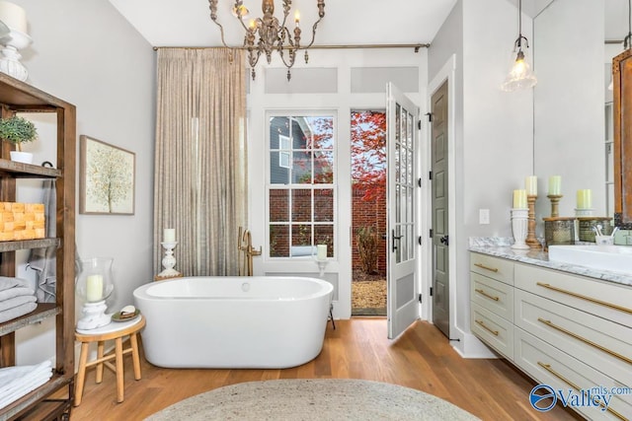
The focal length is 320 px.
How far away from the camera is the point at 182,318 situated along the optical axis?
227 cm

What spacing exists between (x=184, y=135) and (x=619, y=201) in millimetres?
3481

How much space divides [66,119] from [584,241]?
3.22 m

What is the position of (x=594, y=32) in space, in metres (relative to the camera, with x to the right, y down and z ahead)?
(1.84, -1.18, 2.12)

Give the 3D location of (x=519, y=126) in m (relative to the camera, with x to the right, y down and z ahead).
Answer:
(1.64, -0.68, 2.59)

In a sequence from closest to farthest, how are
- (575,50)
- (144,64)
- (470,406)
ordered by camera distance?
(470,406), (575,50), (144,64)

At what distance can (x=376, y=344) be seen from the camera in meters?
2.79

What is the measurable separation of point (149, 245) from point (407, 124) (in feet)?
9.39

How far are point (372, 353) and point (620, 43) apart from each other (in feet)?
8.67

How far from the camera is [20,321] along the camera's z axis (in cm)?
146

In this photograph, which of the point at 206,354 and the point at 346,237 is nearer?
the point at 206,354

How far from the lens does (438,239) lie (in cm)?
308

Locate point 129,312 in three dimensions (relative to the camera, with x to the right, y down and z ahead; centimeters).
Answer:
(-123, 67, 212)

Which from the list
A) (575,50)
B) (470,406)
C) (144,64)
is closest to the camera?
(470,406)

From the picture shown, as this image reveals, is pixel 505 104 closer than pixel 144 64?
Yes

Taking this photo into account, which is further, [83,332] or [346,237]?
[346,237]

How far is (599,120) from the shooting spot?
2.06 m

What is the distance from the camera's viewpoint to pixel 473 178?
8.44 feet

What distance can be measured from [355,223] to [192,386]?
3.90 metres

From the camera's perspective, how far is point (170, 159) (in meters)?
3.26

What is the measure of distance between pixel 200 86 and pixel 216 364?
2.60 metres

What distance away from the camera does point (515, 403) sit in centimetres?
192

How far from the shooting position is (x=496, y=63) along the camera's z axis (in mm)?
2588
